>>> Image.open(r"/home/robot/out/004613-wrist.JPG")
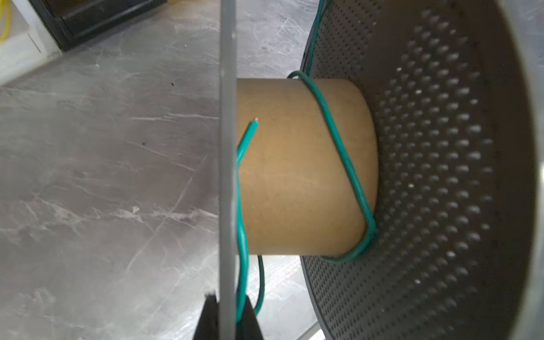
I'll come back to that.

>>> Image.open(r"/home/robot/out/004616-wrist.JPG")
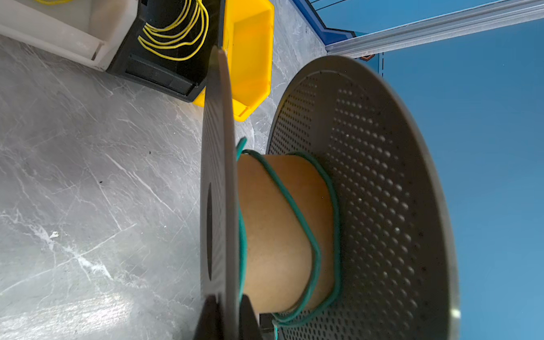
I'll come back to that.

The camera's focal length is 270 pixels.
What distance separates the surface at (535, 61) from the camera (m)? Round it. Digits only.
0.72
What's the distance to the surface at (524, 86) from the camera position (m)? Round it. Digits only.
0.73
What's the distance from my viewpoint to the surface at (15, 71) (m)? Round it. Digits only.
0.21
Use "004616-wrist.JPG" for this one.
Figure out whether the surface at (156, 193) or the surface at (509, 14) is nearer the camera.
surface at (156, 193)
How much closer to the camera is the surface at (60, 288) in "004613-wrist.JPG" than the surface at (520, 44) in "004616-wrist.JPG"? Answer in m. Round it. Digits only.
0.50
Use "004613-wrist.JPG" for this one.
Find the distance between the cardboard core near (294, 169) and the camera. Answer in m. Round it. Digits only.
0.11
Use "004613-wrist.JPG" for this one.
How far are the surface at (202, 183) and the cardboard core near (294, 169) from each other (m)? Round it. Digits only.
0.20
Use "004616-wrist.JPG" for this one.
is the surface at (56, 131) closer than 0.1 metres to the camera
No.
